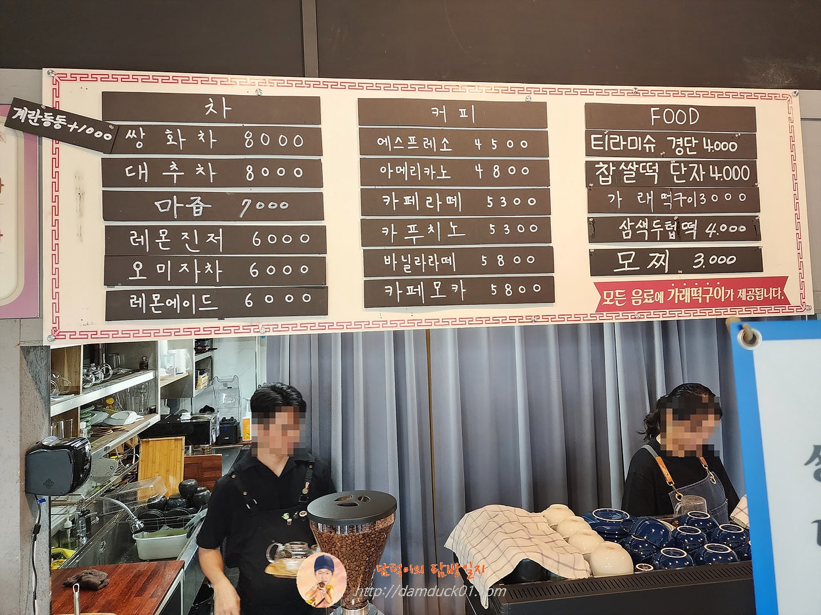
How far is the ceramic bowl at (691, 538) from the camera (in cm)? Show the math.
Opposite edges: (671, 540), (706, 540)
Real span: about 9.1 cm
Apparent span = 706 - 671 = 35 px
Focal length: about 550 px
Depth = focal length * real span / apparent span = 550 * 9.1 / 35 = 143.0 cm
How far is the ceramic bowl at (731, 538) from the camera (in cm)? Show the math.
Opposite edges: (713, 529), (747, 541)
Real span: about 9.1 cm
Apparent span = sqrt((747 - 713)^2 + (541 - 529)^2) = 36 px
Depth = focal length * real span / apparent span = 550 * 9.1 / 36 = 139.0 cm
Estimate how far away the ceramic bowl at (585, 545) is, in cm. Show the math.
Opposite edges: (567, 539), (589, 559)
Real span: about 7.3 cm
Apparent span = sqrt((589 - 567)^2 + (559 - 539)^2) = 30 px
Depth = focal length * real span / apparent span = 550 * 7.3 / 30 = 133.8 cm
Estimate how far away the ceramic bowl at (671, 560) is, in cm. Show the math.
Opposite edges: (653, 563), (693, 560)
Real span: about 9.3 cm
Apparent span = sqrt((693 - 653)^2 + (563 - 560)^2) = 40 px
Depth = focal length * real span / apparent span = 550 * 9.3 / 40 = 127.9 cm
